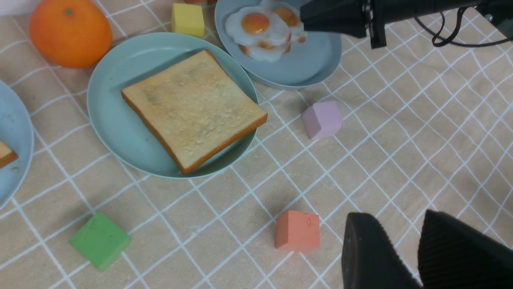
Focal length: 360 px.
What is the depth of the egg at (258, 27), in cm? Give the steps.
True size ≈ 9.1 cm
Opposite edges: (225, 27), (288, 27)
Size in the image = 288 - 225 = 63 px
Distance = focal length * true size / size in the image = 360 * 9.1 / 63 = 52.0 cm
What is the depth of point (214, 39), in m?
0.490
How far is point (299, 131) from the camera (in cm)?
46.9
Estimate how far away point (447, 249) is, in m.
0.103
